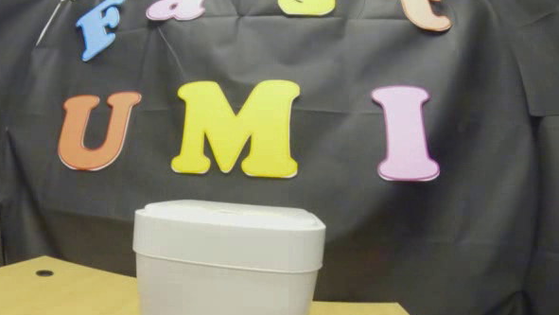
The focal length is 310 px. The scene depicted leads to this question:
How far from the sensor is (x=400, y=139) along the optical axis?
744 mm

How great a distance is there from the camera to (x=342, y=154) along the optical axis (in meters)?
0.770

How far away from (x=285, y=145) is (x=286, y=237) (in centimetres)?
54.8

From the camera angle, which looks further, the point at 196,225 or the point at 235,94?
the point at 235,94

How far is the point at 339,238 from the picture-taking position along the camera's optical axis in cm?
72.8

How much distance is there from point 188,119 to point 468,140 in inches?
31.38

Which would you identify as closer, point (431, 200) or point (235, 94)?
point (431, 200)

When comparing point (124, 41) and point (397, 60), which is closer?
point (397, 60)

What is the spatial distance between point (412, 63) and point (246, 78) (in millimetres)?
493

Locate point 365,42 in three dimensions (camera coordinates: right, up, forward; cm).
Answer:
(27.2, 40.5, 83.5)

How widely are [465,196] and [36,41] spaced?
5.542 ft

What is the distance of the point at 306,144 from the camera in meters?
0.793

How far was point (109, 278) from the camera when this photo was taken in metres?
0.681

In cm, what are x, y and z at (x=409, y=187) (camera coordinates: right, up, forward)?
(33.6, -7.5, 72.2)

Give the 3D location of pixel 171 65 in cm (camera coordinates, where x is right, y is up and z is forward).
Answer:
(-33.0, 34.7, 88.8)

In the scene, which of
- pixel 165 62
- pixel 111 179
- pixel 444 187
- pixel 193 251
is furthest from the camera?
pixel 165 62

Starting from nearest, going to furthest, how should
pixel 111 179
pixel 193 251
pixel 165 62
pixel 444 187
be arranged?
pixel 193 251
pixel 444 187
pixel 111 179
pixel 165 62

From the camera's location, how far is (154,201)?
0.788 meters

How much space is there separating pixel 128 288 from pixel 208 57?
2.616 ft

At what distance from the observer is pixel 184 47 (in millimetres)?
898

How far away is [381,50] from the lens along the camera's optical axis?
32.30 inches

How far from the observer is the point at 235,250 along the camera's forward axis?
0.257 m

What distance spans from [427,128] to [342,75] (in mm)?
283
